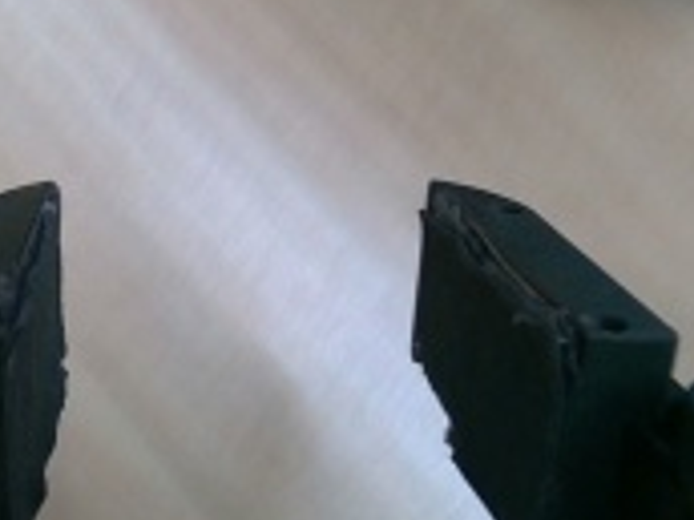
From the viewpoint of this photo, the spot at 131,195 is 0.169 metres away.
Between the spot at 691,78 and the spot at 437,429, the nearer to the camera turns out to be the spot at 437,429.
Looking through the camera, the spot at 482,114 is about 0.187 metres away.
